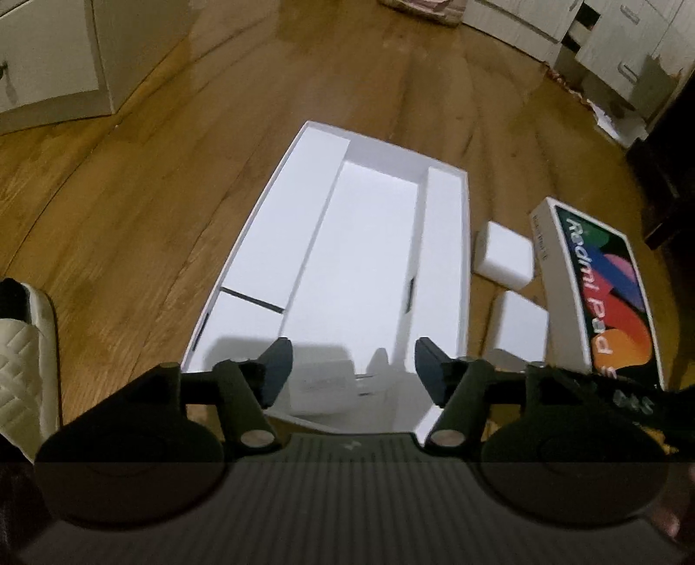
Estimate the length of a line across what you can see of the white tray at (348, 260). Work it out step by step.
True span ≈ 17.7 cm
Edge pixels: (238, 238), (466, 336)
Span in pixels = √((466 − 238)² + (336 − 238)²) = 248 px
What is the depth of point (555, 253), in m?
0.29
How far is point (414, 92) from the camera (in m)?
0.43
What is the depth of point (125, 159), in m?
0.25
